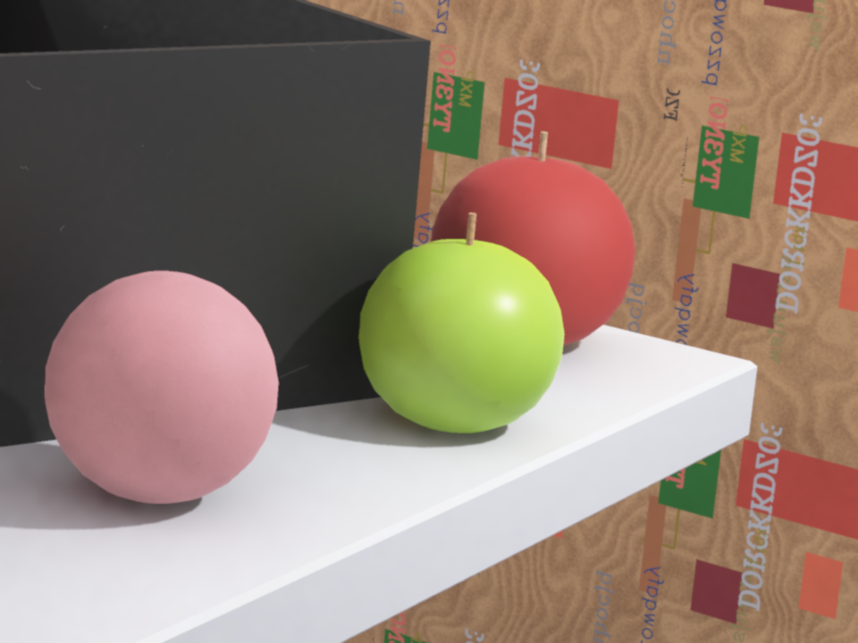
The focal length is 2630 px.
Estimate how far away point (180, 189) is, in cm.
80.8
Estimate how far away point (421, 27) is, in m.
1.42
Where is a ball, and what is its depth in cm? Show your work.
Position in the image: (161, 388)
Opposite edges: (48, 410), (274, 364)
Apparent size = √((274 - 48)² + (410 - 364)²) = 231 px
True size ≈ 6.5 cm
Distance from the camera = focal length · true size / apparent size = 2630 · 6.5 / 231 = 74.0 cm
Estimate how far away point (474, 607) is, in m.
1.47
